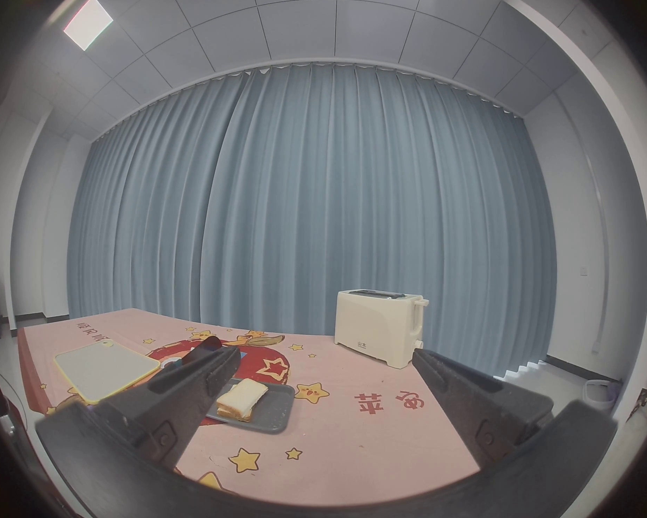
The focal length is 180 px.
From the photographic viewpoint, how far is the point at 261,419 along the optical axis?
0.196 m

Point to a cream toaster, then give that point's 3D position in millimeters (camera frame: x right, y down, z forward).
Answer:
[376, 325], at (125, 158, 407)

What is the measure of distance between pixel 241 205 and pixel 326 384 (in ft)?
3.715

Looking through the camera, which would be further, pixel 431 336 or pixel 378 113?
pixel 378 113

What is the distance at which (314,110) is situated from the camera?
114.2 centimetres

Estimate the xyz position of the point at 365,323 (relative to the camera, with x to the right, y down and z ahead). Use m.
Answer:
(0.104, 0.161, 0.429)

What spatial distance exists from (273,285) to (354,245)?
21.44 inches

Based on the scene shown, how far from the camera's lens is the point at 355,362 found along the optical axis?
15.41 inches

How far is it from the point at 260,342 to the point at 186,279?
0.974 metres

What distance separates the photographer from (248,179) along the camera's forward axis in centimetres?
112.1

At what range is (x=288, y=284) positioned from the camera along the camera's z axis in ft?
3.510

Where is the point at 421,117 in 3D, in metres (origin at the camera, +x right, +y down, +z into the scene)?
(0.767, -1.124, 1.093)

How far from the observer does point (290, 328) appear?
1055 mm

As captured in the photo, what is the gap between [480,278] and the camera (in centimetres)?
102.5

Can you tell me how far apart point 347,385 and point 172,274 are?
142.8 centimetres

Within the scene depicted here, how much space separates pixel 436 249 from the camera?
1055 millimetres

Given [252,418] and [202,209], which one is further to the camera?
[202,209]

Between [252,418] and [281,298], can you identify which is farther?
[281,298]

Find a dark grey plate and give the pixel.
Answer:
(275,414)

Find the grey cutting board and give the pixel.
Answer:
(105, 367)
